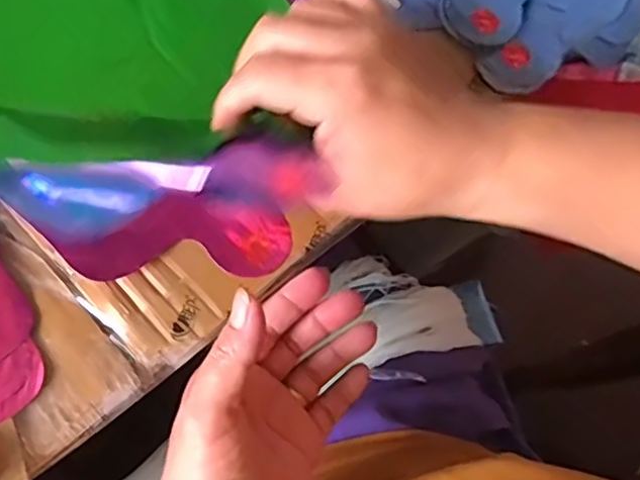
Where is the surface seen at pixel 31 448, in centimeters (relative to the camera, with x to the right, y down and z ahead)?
(-12.8, 9.3, 25.8)

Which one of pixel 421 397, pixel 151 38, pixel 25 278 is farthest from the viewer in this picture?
pixel 421 397

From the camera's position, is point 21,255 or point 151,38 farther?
point 151,38

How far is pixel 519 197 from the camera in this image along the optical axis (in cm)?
30.3

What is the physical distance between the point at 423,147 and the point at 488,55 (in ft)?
0.423

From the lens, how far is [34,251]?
0.295 meters

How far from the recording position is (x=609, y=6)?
0.422 meters

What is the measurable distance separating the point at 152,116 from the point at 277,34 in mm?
74

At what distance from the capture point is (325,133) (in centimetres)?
28.0

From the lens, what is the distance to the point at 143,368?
28.8 cm

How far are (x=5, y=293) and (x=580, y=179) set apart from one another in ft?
0.845

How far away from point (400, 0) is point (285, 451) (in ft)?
0.840

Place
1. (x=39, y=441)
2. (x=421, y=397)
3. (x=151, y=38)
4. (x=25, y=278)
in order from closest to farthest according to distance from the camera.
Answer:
(x=39, y=441), (x=25, y=278), (x=151, y=38), (x=421, y=397)

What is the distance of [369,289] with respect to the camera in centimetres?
55.6

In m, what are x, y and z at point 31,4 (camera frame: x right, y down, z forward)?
(-0.153, -0.126, 0.329)

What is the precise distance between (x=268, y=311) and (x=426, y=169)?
9.7 cm

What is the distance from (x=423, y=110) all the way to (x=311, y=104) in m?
0.045

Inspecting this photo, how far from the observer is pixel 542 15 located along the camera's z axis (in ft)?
1.317

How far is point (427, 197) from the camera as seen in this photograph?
295 millimetres

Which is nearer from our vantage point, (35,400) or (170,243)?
(35,400)

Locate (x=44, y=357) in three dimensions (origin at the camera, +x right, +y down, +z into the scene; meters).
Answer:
(-0.128, 0.055, 0.276)

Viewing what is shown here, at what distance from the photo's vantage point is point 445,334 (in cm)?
53.6
